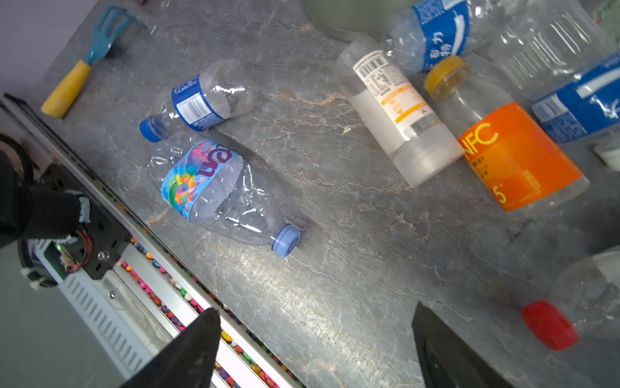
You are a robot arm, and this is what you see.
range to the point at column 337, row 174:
27.5 centimetres
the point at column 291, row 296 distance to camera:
26.3 centimetres
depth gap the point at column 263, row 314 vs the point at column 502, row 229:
4.1 centimetres
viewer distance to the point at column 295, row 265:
26.8 centimetres
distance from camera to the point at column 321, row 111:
29.4 centimetres
